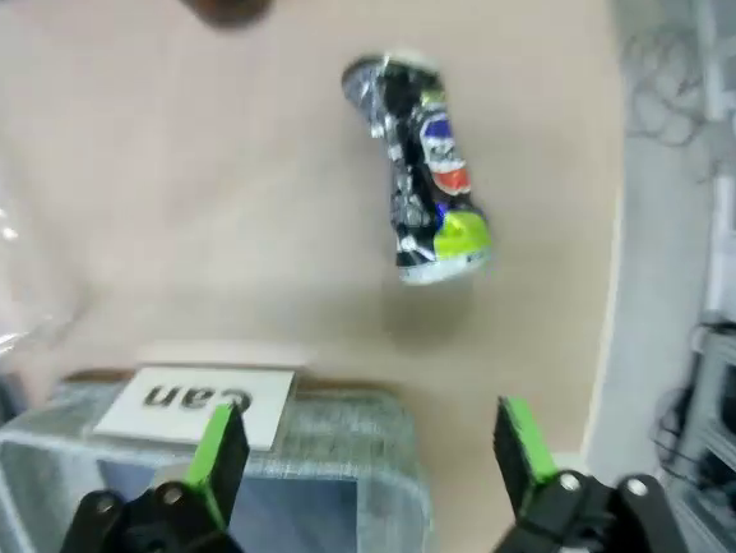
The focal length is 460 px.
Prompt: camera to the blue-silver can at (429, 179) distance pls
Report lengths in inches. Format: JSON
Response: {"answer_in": 9.4}

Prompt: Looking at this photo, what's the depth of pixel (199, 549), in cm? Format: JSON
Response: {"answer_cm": 7.4}

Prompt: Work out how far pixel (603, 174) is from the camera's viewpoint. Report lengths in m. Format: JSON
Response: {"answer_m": 0.278}

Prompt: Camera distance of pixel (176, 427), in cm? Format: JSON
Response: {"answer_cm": 23.7}

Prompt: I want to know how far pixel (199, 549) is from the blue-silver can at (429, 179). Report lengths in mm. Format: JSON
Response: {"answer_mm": 205}

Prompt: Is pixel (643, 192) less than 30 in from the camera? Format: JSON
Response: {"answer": false}

